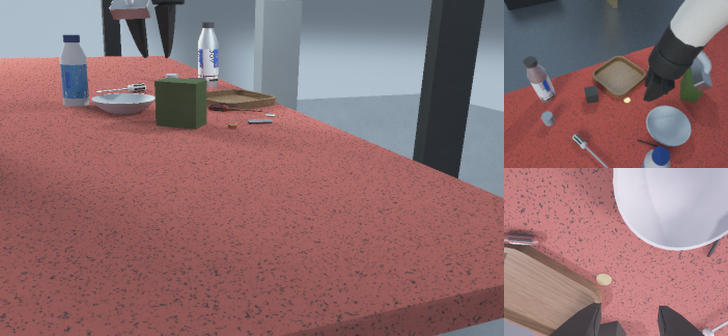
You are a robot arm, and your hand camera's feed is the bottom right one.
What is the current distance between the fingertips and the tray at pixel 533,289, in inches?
7.1 in
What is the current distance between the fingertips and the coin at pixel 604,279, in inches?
4.4 in
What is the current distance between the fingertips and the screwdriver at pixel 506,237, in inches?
6.3 in
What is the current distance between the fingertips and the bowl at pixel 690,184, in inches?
4.7 in
